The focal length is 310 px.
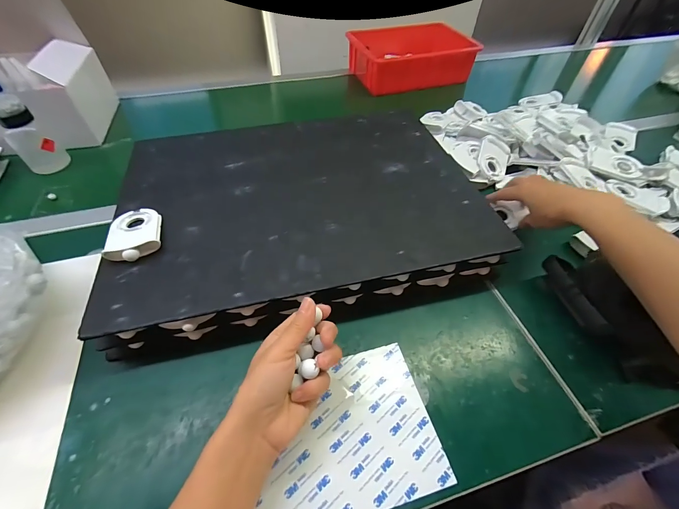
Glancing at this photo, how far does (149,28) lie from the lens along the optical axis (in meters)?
1.38

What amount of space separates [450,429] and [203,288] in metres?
0.29

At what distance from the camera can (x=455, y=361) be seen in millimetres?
347

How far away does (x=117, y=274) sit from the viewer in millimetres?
348

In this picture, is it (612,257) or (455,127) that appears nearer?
(612,257)

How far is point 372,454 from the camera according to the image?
0.950 feet

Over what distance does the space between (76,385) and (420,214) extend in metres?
0.44

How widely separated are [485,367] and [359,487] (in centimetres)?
17.6

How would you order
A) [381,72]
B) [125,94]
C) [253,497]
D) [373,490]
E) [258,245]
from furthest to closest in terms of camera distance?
[125,94] → [381,72] → [258,245] → [373,490] → [253,497]

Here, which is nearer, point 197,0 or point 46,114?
point 46,114

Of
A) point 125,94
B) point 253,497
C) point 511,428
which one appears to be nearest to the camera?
point 253,497

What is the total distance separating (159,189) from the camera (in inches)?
17.47

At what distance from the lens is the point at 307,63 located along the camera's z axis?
1166mm

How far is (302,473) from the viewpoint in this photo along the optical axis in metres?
0.28

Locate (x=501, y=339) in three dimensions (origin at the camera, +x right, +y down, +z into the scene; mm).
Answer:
(187, 99, 363)

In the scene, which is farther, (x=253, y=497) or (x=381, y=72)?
(x=381, y=72)

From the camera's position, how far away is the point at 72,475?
277 mm

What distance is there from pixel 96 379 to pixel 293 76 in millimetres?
1180

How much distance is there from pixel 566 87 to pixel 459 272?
1.25 metres

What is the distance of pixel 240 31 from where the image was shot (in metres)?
1.55

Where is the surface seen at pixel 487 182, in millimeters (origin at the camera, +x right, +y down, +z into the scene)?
(253, -123, 538)

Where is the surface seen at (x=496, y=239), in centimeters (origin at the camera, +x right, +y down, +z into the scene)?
(19.2, -1.8, 38.3)

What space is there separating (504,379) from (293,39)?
4.077 feet
